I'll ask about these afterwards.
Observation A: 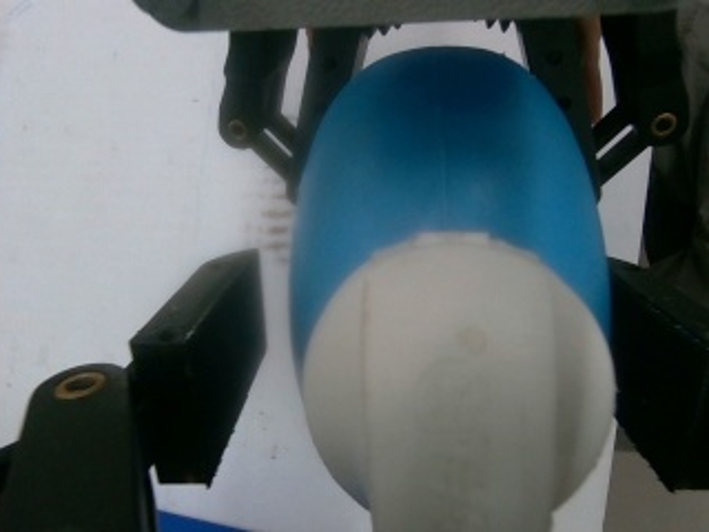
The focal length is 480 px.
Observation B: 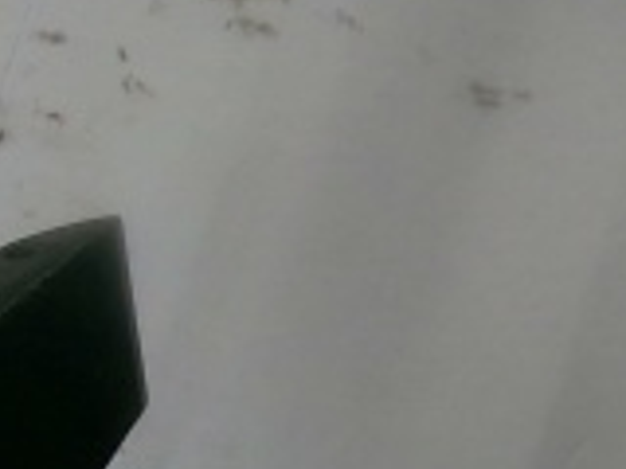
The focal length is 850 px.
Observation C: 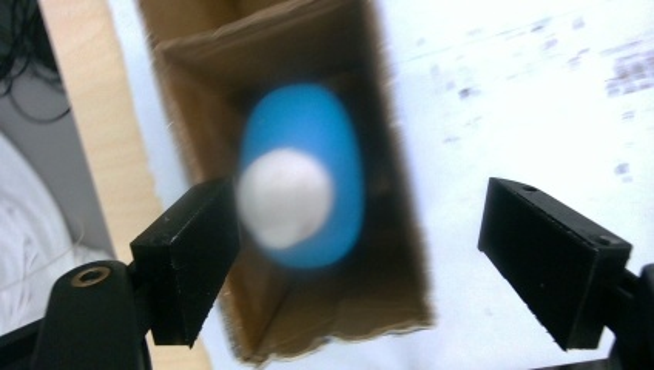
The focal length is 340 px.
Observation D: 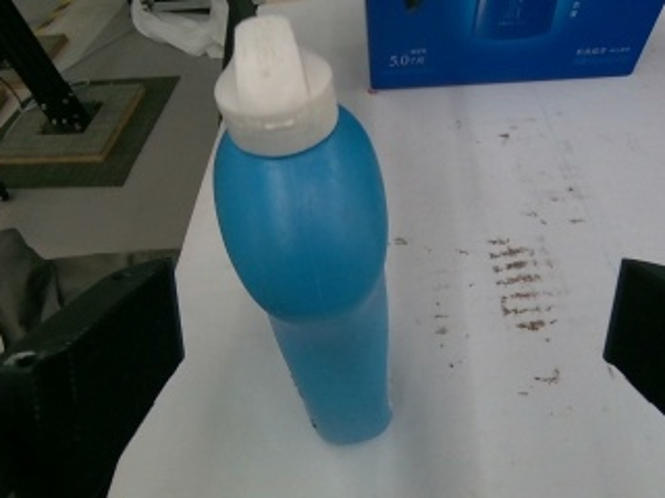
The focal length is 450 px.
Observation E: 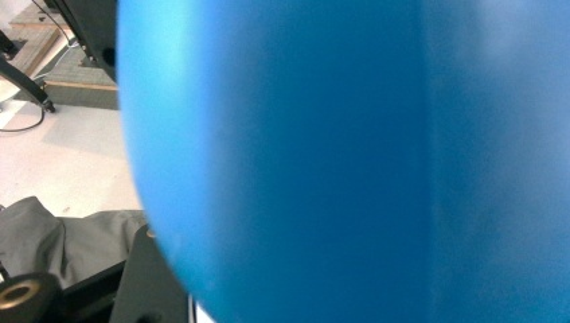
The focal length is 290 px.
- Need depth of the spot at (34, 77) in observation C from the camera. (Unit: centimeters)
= 102.7
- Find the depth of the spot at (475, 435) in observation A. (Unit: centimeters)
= 3.9
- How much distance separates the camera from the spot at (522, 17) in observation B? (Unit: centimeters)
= 22.0
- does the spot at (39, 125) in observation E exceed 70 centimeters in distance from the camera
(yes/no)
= Yes.
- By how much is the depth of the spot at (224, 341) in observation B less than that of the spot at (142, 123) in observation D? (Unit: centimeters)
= 132.7
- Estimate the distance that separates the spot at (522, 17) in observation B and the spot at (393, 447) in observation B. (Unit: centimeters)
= 11.7
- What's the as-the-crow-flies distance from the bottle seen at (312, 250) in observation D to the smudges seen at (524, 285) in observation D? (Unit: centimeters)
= 20.8
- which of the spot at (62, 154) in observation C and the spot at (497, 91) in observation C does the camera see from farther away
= spot at (62, 154) in observation C
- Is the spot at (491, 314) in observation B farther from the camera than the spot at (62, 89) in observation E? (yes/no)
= No.
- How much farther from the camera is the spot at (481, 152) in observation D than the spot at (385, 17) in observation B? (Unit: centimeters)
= 13.6
